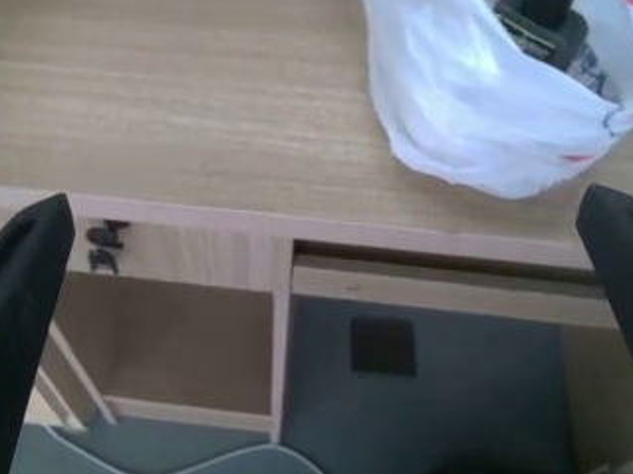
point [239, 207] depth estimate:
47.9 cm
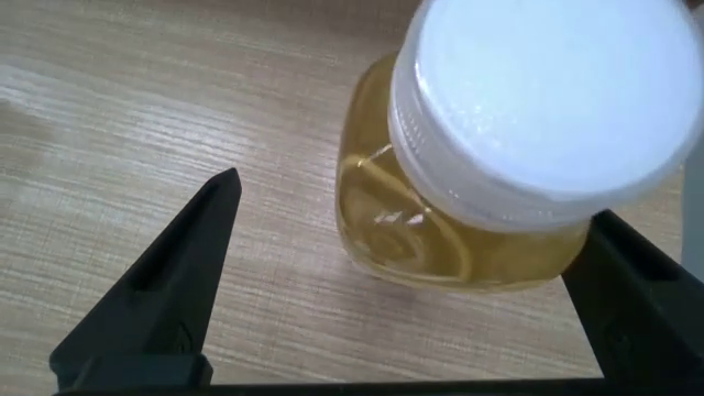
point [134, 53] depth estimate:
24.7 cm
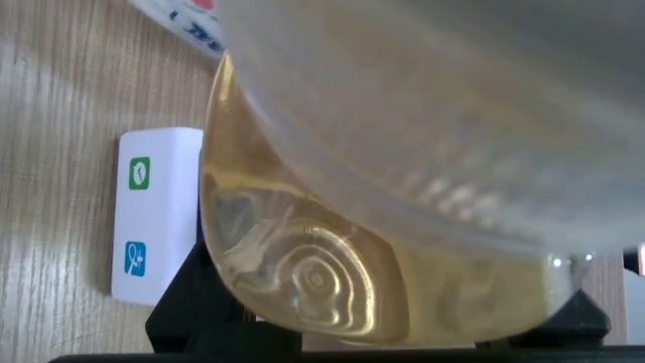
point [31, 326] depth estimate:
15.5 cm
